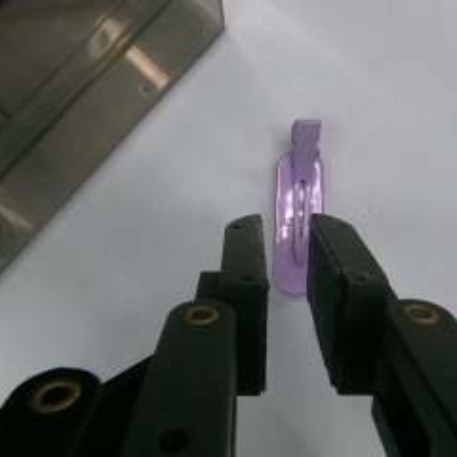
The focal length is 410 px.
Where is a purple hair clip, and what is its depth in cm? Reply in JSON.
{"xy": [299, 200], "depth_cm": 13.2}
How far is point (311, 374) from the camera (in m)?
0.129
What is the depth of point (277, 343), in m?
0.130
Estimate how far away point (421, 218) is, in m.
0.133
